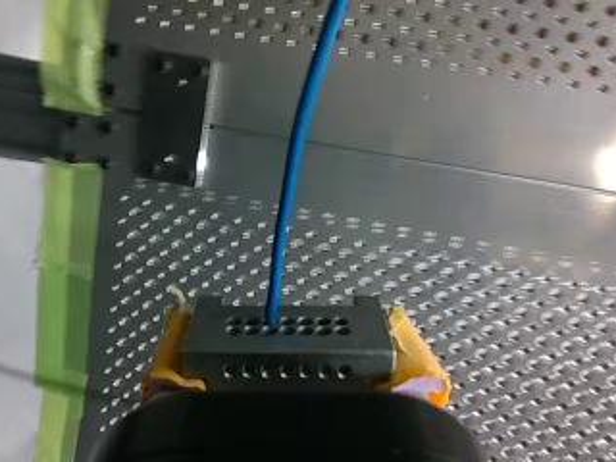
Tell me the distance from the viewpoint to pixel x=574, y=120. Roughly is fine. roughly 42 cm
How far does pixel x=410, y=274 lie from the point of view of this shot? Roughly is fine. roughly 46 cm
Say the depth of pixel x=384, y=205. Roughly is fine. roughly 45 cm
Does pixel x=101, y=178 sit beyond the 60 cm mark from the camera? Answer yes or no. no
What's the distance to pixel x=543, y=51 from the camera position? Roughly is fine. roughly 42 cm
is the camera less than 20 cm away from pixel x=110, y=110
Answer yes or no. no
